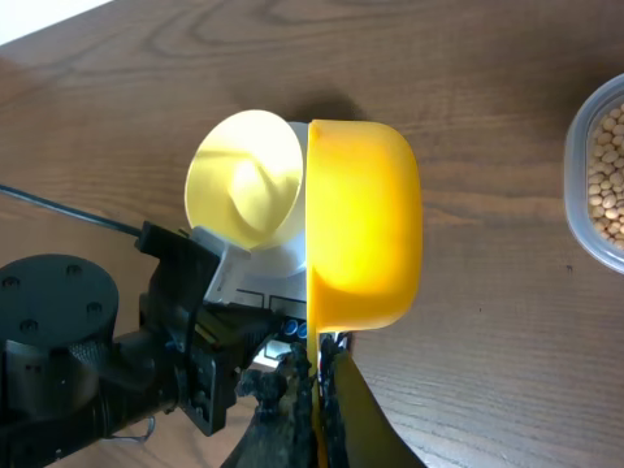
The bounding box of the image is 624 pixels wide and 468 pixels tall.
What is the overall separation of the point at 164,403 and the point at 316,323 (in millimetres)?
216

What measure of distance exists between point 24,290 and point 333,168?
0.541 ft

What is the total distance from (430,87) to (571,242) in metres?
0.168

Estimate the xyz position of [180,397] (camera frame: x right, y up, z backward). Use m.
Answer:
(-0.086, -0.107, -0.274)

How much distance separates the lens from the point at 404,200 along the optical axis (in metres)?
0.097

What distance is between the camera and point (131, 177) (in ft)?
1.761

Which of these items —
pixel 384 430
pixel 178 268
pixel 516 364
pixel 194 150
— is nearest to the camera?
pixel 384 430

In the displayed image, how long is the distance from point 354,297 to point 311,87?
371 millimetres

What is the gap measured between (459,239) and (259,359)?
19.9 centimetres

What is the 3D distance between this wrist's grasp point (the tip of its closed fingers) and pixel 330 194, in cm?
4.4

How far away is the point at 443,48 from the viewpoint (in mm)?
366

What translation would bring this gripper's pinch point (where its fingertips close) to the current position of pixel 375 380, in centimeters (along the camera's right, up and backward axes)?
(5.3, -8.3, -24.4)

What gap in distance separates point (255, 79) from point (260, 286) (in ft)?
0.770

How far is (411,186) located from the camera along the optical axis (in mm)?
100

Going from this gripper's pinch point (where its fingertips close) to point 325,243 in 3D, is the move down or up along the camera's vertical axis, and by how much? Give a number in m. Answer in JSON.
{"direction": "up", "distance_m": 0.032}

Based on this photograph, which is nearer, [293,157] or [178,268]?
[178,268]

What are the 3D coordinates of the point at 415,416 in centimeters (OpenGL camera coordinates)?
(7.8, -13.8, -31.9)

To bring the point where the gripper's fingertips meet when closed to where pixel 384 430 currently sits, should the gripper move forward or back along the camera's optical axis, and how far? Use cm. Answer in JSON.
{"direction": "back", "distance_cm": 3.2}

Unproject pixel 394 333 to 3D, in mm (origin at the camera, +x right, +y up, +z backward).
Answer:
(66, -79, -339)

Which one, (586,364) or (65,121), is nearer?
(586,364)

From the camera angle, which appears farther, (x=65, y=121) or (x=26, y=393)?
(x=65, y=121)

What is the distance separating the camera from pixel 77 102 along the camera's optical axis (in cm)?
63.8

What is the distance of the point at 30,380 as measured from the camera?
0.184 m

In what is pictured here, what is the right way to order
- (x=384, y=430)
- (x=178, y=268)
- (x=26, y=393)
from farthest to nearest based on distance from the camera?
(x=178, y=268) > (x=26, y=393) > (x=384, y=430)

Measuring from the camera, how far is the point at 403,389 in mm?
327

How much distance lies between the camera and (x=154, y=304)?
283 millimetres

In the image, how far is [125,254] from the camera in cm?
51.2
